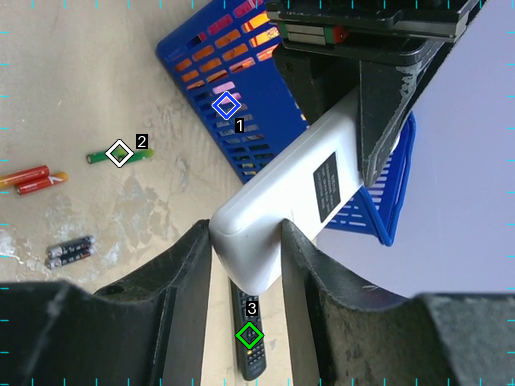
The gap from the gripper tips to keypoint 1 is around 303 mm.
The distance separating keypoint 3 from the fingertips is 398 mm.
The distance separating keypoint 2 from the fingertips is 269 mm.
